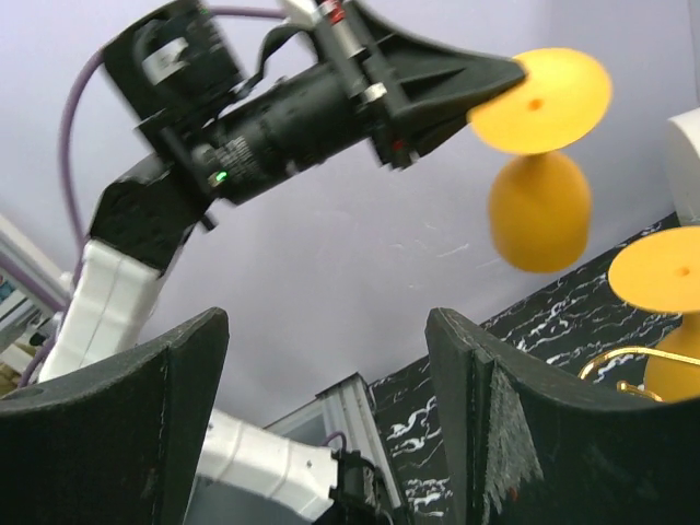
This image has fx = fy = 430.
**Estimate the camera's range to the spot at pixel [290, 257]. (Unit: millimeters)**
701 mm

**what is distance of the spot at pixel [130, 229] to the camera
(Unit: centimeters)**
28.6 cm

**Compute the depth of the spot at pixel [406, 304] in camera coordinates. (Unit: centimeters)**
77.7 cm

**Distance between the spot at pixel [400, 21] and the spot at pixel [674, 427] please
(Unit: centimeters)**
64.0 cm

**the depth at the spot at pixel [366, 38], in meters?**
0.260 m

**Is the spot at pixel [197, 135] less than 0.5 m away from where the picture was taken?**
yes

